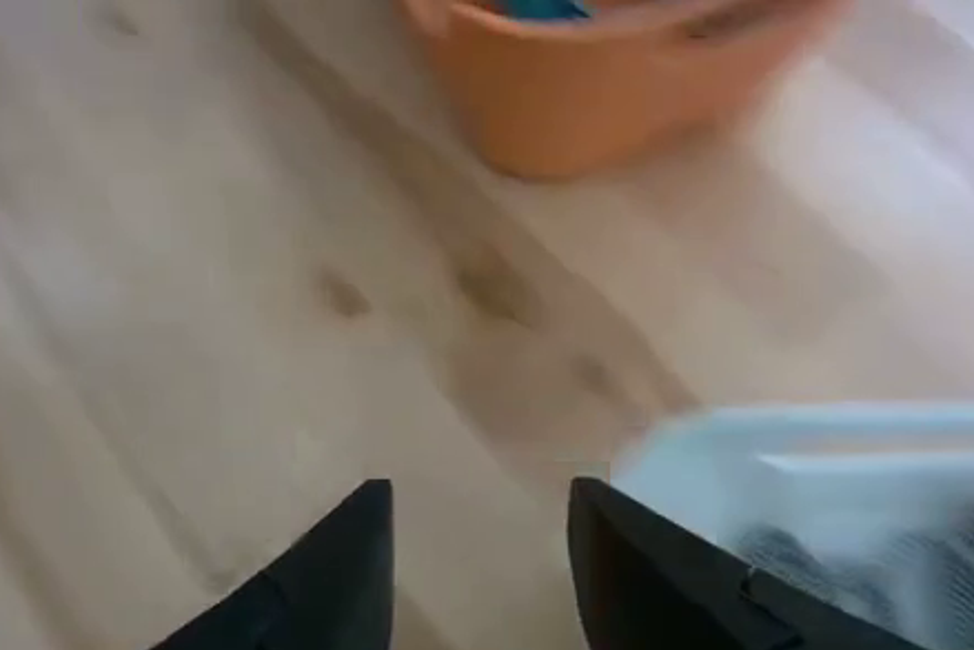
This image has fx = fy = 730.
Q1. The white bin near <877, 553> sits on which side of the fingers, left or right?
A1. Right.

Q2. Would moving the gripper 0.032 m in its pointing direction leave it still before the white bin near <877, 553>? True or false?
A2. True.

